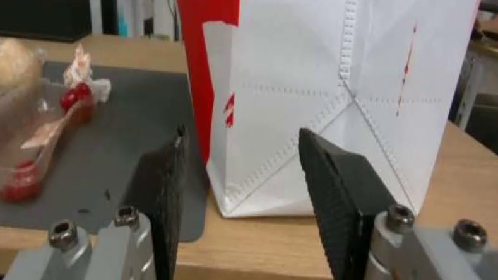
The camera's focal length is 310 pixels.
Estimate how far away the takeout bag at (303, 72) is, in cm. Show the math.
Actual size ≈ 24.4 cm
Edge pixels: (189, 72), (459, 72)
Apparent size = 459 - 189 = 270 px
Depth = focal length * actual size / apparent size = 310 * 24.4 / 270 = 28.0 cm
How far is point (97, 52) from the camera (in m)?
0.682
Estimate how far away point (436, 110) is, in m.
0.275
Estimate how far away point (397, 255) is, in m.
0.077
